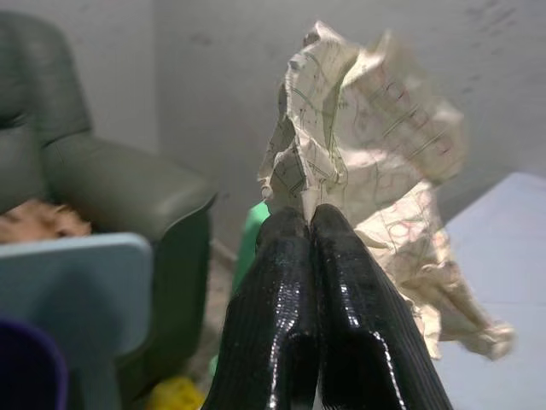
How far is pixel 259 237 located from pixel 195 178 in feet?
2.65

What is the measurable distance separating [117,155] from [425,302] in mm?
933

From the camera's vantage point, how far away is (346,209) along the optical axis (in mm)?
139

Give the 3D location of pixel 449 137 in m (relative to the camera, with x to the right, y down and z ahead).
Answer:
(0.078, -0.028, 0.152)

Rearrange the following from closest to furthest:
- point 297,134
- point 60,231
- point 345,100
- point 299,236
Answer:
point 299,236 < point 297,134 < point 345,100 < point 60,231

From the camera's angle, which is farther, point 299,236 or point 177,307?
point 177,307

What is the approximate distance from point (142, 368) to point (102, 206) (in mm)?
403

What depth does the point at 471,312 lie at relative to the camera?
129 mm

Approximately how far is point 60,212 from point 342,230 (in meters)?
0.95

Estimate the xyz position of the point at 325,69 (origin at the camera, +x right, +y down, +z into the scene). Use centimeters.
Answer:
(2.0, -5.0, 13.2)

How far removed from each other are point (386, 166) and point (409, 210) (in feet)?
0.07

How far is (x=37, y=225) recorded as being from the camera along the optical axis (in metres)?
0.83

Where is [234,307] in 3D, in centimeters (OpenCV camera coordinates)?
(-0.7, 1.9, 6.3)

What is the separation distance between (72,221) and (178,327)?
374 millimetres

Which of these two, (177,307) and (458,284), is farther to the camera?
(177,307)

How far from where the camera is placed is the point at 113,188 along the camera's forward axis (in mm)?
837

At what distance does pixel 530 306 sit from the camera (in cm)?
25.5

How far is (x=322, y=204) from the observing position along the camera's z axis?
0.10 metres

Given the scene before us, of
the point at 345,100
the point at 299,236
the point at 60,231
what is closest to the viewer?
the point at 299,236

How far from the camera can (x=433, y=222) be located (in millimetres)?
146

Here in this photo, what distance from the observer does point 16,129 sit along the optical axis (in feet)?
3.10

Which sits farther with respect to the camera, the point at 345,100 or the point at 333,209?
the point at 345,100

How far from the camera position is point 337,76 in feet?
0.45
